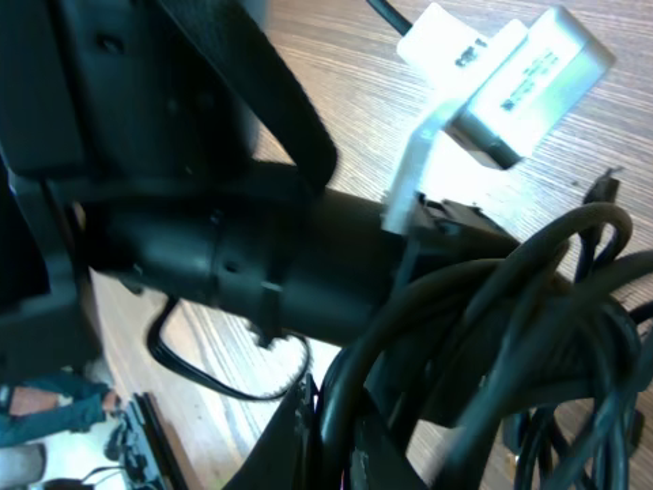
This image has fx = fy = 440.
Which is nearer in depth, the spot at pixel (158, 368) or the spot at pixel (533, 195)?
The spot at pixel (533, 195).
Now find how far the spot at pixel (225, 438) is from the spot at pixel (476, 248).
41.1 centimetres.
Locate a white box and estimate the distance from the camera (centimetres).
(513, 74), 12.3 centimetres
